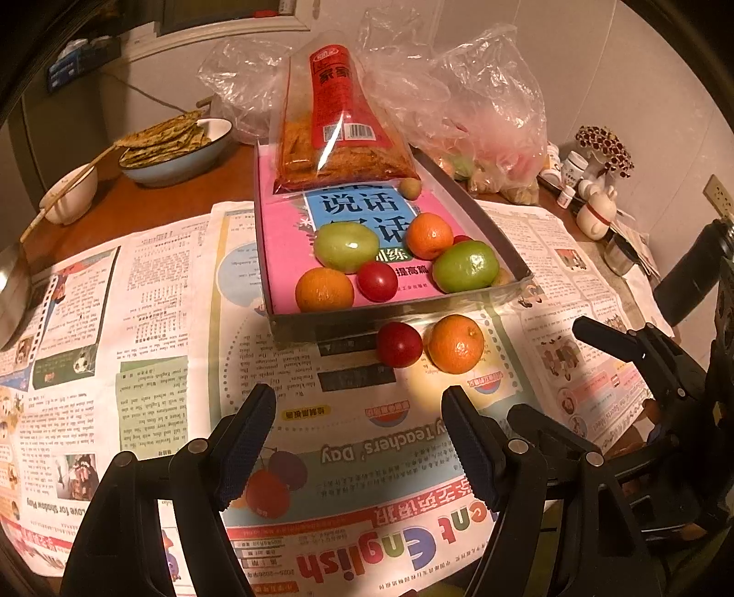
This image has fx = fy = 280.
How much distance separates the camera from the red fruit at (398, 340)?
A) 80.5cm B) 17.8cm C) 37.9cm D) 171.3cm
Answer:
B) 17.8cm
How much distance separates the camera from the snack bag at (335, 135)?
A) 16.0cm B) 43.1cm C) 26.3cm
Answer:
C) 26.3cm
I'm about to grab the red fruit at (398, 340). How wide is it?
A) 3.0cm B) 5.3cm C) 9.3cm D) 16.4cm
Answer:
A) 3.0cm
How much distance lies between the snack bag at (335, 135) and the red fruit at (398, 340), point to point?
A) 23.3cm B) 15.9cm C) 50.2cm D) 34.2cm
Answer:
A) 23.3cm
